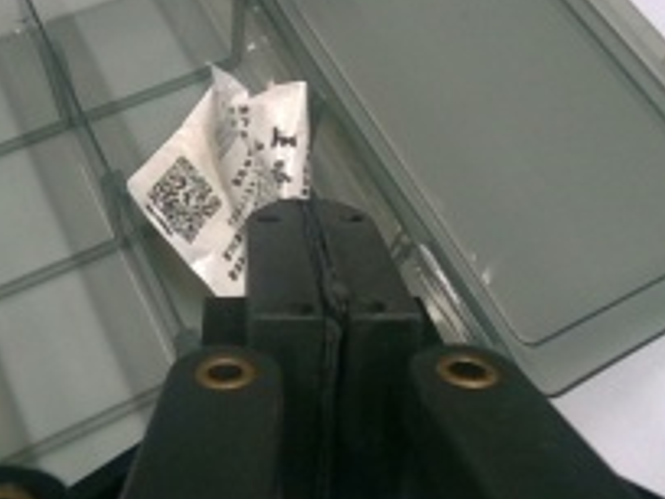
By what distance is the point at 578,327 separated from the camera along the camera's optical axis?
0.23m

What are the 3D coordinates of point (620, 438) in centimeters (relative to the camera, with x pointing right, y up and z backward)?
(8.3, -5.5, -22.2)

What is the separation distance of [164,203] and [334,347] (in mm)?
128

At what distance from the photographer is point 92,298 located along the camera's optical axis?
0.685ft

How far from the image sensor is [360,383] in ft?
0.27

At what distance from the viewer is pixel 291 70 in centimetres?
21.5

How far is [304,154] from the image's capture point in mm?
200

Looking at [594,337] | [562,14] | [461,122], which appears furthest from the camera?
[562,14]

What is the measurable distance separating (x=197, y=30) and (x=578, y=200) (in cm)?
14.7

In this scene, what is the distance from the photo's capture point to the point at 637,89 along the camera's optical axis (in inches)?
10.79

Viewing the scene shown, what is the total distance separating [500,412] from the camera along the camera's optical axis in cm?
6.8

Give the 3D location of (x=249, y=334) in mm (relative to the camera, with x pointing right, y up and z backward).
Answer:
(-9, -9, -79)

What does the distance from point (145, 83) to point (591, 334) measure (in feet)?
0.55

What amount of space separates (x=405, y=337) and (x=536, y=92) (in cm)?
20.9

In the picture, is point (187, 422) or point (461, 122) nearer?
point (187, 422)

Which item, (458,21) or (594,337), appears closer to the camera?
(594,337)

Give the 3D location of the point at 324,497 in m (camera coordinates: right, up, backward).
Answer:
(-0.001, -0.028, -0.084)

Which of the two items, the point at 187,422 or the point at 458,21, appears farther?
the point at 458,21

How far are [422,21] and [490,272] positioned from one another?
4.02 inches

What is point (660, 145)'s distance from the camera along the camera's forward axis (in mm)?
266

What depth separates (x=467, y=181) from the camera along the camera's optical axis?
24.7 centimetres

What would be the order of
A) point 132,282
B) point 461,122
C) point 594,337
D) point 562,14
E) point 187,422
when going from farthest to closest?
point 562,14, point 461,122, point 594,337, point 132,282, point 187,422

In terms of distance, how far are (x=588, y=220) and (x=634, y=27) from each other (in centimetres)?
9.0
